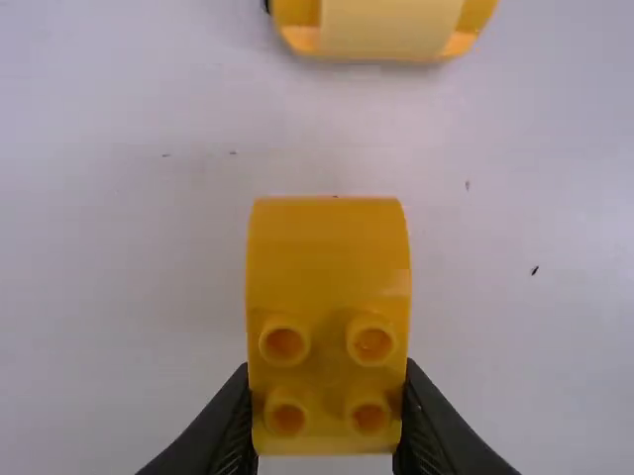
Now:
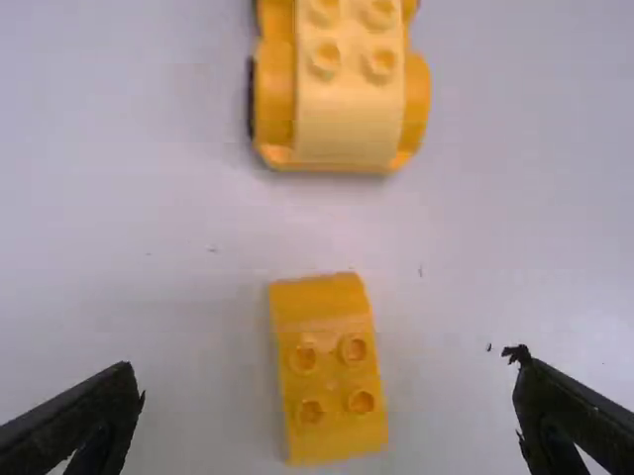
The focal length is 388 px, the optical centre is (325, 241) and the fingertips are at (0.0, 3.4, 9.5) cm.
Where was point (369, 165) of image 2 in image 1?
[415, 55]
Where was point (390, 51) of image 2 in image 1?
out of view
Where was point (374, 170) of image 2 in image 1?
[423, 59]
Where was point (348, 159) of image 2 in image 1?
[387, 47]
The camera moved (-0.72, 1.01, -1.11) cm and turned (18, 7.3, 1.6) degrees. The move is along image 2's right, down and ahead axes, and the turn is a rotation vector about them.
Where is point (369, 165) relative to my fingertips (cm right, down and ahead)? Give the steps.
Same point in image 1: (415, 55)
Lens distortion: small
Corrected for the turn = (415, 55) rotated by (-18, -7.3, -1.6) degrees = (355, 190)
Shift in y = 190 - 165 = 25 px
Pixels from centre = 190 - 241 = -51 px
Depth = (focal length × move down - pixels from centre × move ahead) / shift = (388 × 1.01 - (-51) × (-1.11)) / 25 = (391.88 - 56.61) / 25 = 335.27 / 25 = 13.4 cm
Right of the camera = (x - centre x) × depth / focal length = (369 - 325) × 13.4 / 388 = 1.5 cm
Down from the camera = (y - centre y) × depth / focal length = (165 - 241) × 13.4 / 388 = -2.6 cm
Offset = (right, down, depth) - fingertips = (1.5, -2.6, 13.4) - (0.0, 3.4, 9.5) = (1.5, -6.0, 3.9) cm
If I closed now, would that point be between the fingertips? no
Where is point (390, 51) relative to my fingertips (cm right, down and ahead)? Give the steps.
Same point in image 1: out of view, so can't triangulate
Depth ≈ 11.1 cm
Right of the camera = (x - centre x) × depth / focal length = (390 - 325) × 11.1 / 388 = 1.9 cm
Down from the camera = (y - centre y) × depth / focal length = (51 - 241) × 11.1 / 388 = -5.4 cm
Offset = (right, down, depth) - fingertips = (1.9, -5.4, 11.1) - (0.0, 3.4, 9.5) = (1.9, -8.8, 1.6) cm
If I closed now, would that point be between the fingertips? no
